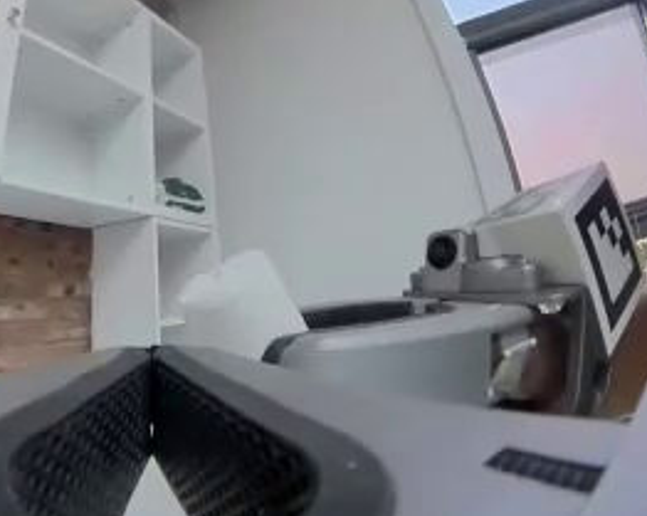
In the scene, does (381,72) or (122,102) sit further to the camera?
(381,72)

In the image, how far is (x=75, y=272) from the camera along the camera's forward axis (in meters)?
0.94

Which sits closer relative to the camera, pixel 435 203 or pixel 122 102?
pixel 122 102

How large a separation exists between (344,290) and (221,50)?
1170 mm

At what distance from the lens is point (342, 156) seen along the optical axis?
136.5cm

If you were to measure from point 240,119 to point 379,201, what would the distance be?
2.119ft

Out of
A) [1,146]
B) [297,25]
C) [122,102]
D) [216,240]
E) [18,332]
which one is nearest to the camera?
[1,146]

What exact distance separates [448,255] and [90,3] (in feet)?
3.81

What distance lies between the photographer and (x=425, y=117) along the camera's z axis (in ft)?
4.26

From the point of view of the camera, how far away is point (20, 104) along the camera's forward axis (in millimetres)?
673

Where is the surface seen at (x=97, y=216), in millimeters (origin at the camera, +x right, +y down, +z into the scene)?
(-544, -85, 805)

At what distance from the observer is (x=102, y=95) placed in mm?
790

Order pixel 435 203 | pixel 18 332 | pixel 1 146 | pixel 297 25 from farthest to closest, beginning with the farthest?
pixel 297 25 → pixel 435 203 → pixel 18 332 → pixel 1 146

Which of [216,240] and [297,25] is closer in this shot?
[216,240]

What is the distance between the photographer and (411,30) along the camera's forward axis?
1.31 metres

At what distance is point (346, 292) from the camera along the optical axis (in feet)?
4.45

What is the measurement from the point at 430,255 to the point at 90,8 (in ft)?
3.81

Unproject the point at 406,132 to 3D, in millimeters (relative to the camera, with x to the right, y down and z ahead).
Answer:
(301, -414, 1316)

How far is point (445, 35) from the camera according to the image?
128.1cm

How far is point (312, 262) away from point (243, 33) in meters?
1.06

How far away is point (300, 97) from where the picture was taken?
4.612 feet

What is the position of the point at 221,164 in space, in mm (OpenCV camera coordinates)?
(-405, -381, 1481)

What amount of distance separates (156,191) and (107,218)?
158mm
